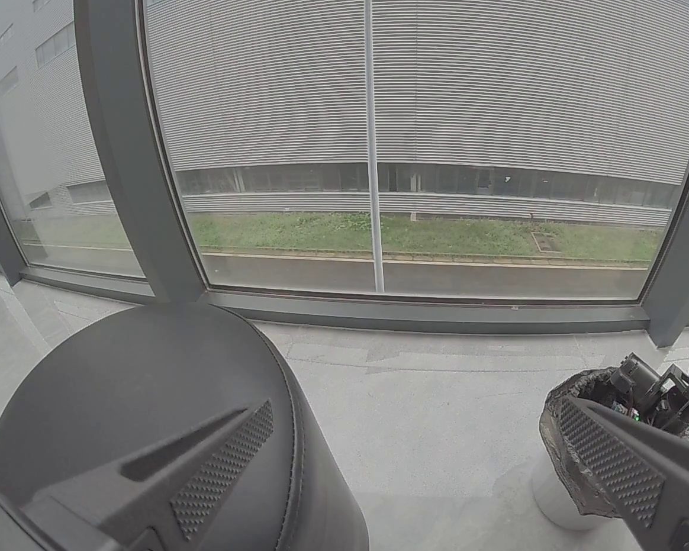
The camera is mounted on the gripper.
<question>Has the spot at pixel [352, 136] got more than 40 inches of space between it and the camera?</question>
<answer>No</answer>
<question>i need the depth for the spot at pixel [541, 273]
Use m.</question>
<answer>0.717 metres</answer>
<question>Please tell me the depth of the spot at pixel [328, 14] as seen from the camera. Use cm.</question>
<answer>50.8 centimetres</answer>
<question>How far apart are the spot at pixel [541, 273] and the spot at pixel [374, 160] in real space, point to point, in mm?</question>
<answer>536 millimetres</answer>
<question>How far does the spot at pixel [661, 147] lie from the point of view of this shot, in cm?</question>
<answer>43.9 centimetres</answer>
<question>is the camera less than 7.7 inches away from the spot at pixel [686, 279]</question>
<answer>No</answer>
